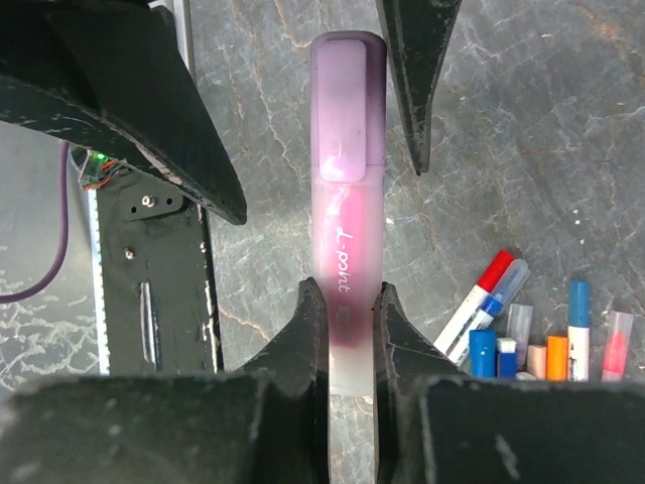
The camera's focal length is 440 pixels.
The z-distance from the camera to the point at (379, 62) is 12.6 cm.
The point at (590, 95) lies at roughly 28.5 cm from the camera.
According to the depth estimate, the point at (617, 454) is 2.9 cm from the camera.
